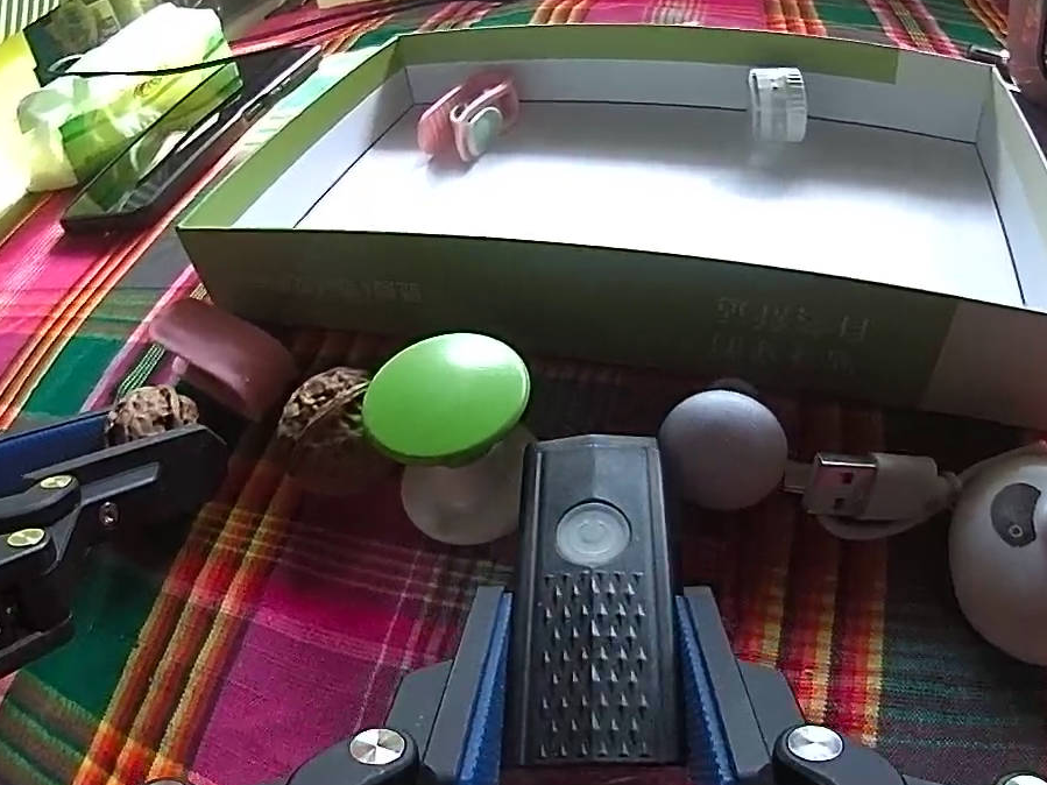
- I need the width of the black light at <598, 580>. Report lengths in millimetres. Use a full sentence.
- To grasp the black light at <598, 580>, the gripper must open about 25 millimetres.
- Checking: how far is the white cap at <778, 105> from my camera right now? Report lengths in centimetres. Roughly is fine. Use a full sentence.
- The estimated depth of the white cap at <778, 105> from the camera is 22 centimetres.
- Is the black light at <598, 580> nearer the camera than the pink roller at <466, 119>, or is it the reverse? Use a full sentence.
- Of the black light at <598, 580> and the pink roller at <466, 119>, the camera is closer to the black light.
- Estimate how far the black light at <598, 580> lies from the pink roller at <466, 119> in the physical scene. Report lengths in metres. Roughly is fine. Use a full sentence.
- The distance of the pink roller at <466, 119> from the black light at <598, 580> is about 0.19 metres.
